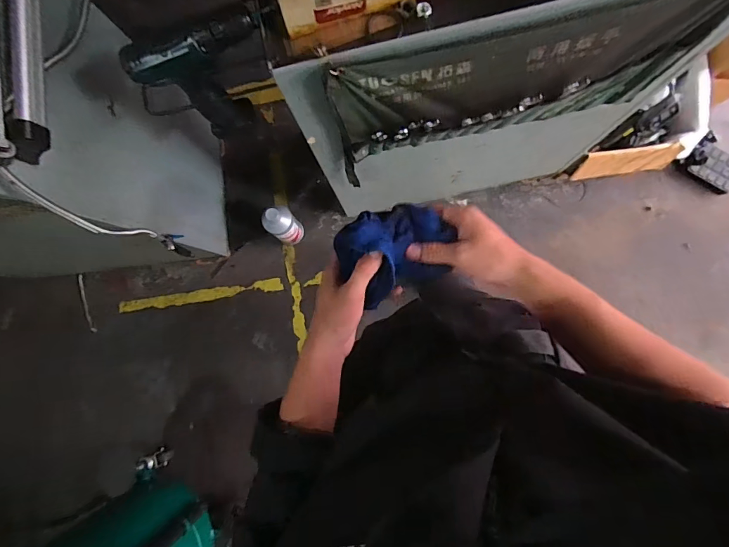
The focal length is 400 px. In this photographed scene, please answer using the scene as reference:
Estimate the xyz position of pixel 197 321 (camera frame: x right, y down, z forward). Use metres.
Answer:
(-0.654, 0.189, 1.547)

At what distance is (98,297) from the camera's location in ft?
5.02

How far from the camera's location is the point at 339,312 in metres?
0.41

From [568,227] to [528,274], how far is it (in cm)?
119.6

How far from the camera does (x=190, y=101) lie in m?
0.64

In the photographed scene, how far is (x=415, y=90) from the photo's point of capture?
1.876 feet

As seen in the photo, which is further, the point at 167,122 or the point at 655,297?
the point at 655,297

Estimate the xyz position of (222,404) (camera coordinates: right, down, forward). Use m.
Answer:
(-0.540, 0.499, 1.500)

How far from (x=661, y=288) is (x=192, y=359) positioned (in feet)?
5.75

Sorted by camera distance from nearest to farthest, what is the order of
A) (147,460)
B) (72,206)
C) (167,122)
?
1. (72,206)
2. (167,122)
3. (147,460)

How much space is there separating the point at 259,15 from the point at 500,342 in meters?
0.51

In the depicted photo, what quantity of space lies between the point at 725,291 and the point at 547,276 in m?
1.44

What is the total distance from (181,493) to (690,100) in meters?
2.07

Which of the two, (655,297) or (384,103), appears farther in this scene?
(655,297)

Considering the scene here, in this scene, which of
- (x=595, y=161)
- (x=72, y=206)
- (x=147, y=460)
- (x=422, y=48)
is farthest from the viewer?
(x=147, y=460)

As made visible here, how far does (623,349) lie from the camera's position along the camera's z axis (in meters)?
0.37

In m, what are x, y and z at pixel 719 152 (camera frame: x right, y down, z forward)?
(1.219, -0.418, 1.364)

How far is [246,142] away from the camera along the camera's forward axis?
142.3cm

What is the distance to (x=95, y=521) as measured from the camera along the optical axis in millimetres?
1168

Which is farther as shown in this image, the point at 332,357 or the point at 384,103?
the point at 384,103

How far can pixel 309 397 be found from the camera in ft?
1.37

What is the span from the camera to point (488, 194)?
146.4 cm

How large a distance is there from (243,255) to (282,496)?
4.093 ft
